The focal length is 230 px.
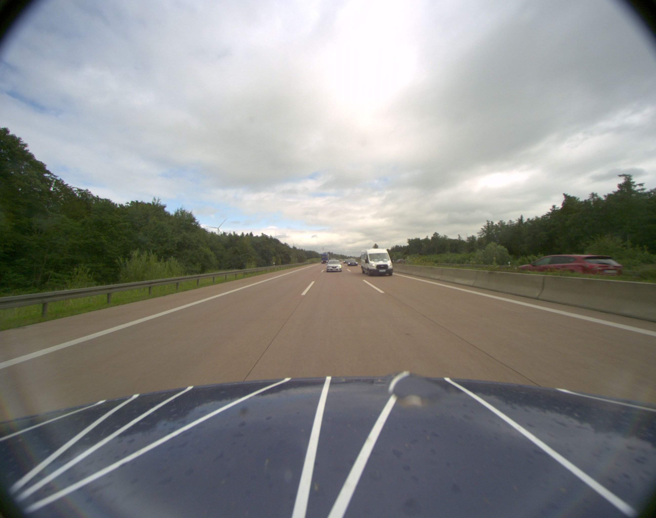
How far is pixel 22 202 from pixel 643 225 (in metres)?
142

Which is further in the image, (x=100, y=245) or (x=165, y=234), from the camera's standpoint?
(x=165, y=234)

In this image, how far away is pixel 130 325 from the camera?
251 inches

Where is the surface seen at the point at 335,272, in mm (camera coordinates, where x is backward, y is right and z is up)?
(-27481, 777, -1249)

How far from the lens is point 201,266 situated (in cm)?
5478

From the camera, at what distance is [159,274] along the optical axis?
73.8 ft

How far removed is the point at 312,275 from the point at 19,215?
5194 cm

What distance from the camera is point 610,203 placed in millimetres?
71691

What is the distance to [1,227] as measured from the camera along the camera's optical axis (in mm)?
27654

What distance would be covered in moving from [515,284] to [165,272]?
26.7 metres

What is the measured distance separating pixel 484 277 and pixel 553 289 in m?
3.40

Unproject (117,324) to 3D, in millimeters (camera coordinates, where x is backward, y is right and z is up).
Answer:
(-6516, -6002, -1769)

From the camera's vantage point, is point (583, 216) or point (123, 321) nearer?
point (123, 321)

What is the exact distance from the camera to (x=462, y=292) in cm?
1020

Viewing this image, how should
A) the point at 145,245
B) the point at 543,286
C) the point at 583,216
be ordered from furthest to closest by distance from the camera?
the point at 583,216
the point at 145,245
the point at 543,286

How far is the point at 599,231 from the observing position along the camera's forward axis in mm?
73577

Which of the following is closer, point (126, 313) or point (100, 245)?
point (126, 313)

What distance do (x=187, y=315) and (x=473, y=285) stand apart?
39.7 feet

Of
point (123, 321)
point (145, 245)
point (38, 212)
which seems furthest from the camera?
point (38, 212)

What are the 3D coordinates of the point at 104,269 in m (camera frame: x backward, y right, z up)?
(-33.29, -32.53, -1.18)

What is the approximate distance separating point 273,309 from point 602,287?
9161 millimetres

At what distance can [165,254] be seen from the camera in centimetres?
3820

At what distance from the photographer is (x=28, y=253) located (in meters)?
41.4
